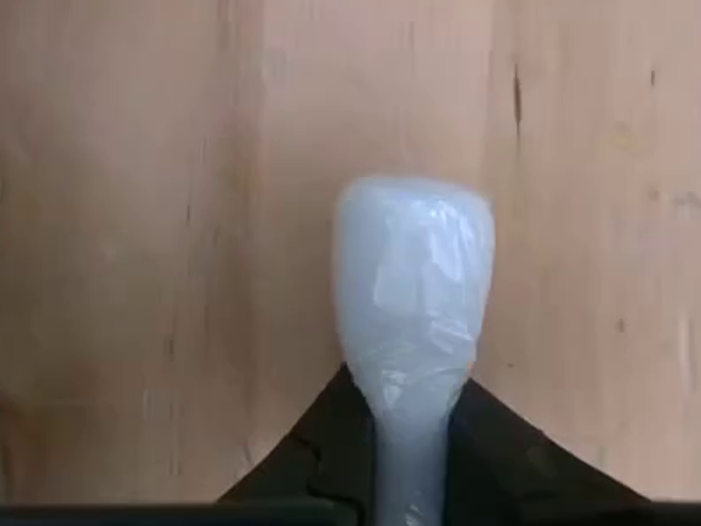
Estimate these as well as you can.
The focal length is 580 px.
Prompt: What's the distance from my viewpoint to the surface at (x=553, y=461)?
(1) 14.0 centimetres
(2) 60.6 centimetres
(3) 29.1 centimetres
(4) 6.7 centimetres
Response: (4)

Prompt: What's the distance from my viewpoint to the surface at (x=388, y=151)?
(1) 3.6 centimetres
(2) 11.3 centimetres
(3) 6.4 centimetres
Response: (2)

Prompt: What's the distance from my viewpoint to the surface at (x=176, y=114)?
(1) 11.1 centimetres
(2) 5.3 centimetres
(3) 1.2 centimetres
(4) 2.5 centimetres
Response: (1)

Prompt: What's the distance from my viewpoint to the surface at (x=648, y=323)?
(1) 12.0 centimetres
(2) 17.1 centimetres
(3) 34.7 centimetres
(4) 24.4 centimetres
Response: (1)

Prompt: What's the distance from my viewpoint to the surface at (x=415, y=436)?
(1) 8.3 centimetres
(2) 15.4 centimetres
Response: (1)

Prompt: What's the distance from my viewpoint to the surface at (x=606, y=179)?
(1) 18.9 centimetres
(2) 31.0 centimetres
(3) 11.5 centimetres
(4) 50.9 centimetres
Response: (3)

